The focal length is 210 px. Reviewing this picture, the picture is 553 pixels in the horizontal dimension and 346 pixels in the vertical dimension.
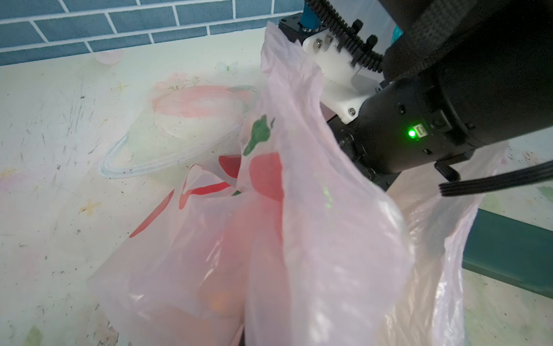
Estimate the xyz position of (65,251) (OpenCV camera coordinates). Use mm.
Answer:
(-241, 83, 218)

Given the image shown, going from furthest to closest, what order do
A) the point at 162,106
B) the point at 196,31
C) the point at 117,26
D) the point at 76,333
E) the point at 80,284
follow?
the point at 196,31
the point at 117,26
the point at 162,106
the point at 80,284
the point at 76,333

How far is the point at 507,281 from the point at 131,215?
453 millimetres

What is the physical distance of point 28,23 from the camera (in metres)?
0.35

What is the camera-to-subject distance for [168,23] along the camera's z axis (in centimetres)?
44.2

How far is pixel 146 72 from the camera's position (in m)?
0.38

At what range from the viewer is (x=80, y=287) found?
0.668 feet

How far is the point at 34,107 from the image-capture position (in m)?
0.32

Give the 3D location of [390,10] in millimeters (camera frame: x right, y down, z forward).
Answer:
(37, -50, 75)

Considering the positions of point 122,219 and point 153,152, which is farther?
point 153,152

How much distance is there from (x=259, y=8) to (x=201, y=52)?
183 mm

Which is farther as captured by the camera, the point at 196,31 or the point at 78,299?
the point at 196,31

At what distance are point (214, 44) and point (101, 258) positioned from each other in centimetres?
41.4

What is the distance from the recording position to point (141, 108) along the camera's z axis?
0.34 m

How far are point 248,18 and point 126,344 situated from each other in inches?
23.14

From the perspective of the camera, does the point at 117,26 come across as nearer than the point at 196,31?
Yes

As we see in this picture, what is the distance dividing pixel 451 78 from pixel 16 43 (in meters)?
0.63

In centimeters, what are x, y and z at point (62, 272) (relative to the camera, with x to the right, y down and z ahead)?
(-23.5, 10.1, 20.8)

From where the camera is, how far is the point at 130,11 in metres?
0.40

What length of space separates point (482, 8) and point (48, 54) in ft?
2.04

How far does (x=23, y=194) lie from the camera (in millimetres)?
244

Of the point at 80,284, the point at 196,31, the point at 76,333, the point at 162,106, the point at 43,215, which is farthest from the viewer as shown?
the point at 196,31

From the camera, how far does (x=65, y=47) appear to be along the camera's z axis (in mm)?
396
